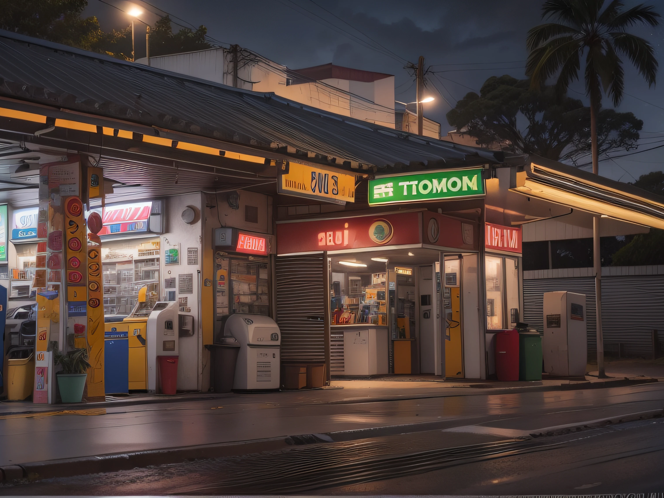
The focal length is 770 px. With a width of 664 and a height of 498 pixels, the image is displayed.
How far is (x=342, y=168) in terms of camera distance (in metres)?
14.1

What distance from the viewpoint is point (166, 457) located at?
6678 millimetres

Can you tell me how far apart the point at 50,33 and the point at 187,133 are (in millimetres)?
24690

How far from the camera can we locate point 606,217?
19.6 meters

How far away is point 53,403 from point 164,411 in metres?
1.86

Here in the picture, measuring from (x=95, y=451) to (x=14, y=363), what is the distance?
578cm

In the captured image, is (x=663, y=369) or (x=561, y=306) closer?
(x=561, y=306)

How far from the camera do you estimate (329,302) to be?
52.5ft

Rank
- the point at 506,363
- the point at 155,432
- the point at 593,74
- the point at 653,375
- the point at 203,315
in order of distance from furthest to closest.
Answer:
the point at 593,74
the point at 653,375
the point at 506,363
the point at 203,315
the point at 155,432

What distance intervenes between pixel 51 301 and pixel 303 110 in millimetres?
9534

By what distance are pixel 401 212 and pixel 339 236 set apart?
55.3 inches

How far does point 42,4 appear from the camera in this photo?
31.8 metres

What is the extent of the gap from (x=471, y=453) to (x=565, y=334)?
449 inches

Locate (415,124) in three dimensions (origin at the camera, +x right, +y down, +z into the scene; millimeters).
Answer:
(4853, -7216, 45111)

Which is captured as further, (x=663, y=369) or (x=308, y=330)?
(x=663, y=369)

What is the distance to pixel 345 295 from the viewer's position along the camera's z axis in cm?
1931

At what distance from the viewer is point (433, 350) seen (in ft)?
63.5

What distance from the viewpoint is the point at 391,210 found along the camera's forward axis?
51.1 feet

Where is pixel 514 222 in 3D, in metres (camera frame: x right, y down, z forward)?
(4.42, -0.65, 19.03)

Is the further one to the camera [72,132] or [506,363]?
[506,363]

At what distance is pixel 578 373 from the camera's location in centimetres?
1802

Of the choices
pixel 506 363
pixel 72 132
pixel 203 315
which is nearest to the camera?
pixel 72 132

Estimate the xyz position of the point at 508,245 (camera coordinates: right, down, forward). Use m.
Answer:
(4.00, -0.08, 17.76)
